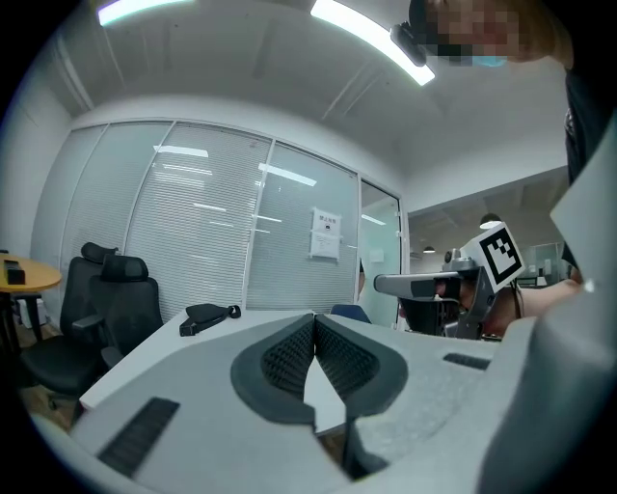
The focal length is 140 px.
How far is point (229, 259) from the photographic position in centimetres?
101.6

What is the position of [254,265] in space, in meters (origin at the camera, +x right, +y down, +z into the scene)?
(-0.436, 0.154, 1.091)

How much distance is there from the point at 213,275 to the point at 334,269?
1.03 meters

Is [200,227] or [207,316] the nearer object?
[207,316]

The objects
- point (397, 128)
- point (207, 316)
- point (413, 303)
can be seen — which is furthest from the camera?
point (397, 128)

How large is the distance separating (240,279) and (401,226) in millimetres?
2151

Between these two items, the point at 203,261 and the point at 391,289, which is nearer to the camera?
the point at 391,289

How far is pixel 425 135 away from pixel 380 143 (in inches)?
33.13

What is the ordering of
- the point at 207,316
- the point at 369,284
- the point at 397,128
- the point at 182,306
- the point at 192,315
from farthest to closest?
the point at 397,128 > the point at 369,284 > the point at 182,306 > the point at 207,316 > the point at 192,315

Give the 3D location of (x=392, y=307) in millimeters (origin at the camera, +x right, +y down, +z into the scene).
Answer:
(1145, 844, 1765)

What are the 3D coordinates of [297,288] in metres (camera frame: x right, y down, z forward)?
(-0.106, 0.365, 1.208)

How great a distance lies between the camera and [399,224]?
1.96 metres

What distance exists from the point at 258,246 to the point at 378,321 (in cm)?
170.5

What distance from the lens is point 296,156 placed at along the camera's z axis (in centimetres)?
133.5

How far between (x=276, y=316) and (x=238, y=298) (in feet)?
1.06

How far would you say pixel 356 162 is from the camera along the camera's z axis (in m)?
1.66

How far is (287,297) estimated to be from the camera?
1168mm

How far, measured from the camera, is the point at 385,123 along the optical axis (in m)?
1.73

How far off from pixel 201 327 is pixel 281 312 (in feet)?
2.04

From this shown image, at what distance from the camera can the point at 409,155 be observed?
2045mm

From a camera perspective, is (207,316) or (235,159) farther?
(235,159)

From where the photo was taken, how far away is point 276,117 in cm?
128.2

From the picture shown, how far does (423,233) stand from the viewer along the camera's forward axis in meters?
4.07
